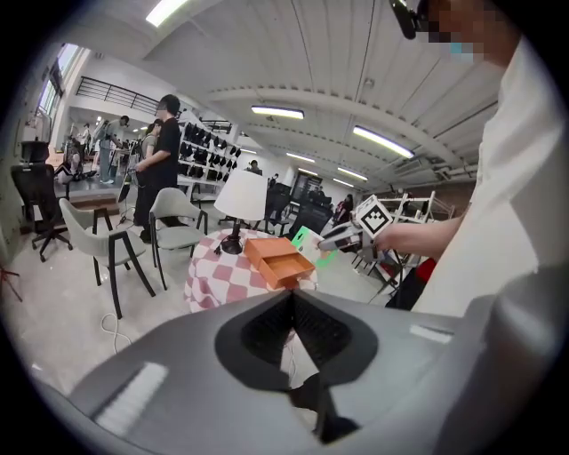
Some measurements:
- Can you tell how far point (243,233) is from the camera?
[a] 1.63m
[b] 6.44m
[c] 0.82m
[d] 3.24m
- [c] 0.82m
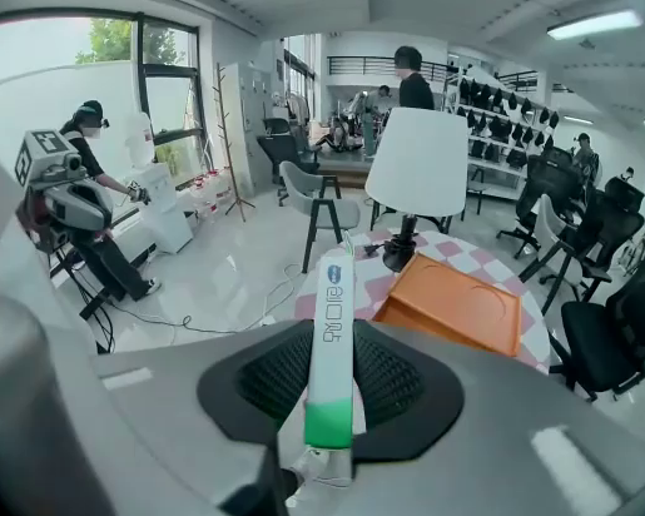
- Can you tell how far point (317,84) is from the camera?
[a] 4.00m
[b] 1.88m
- [a] 4.00m
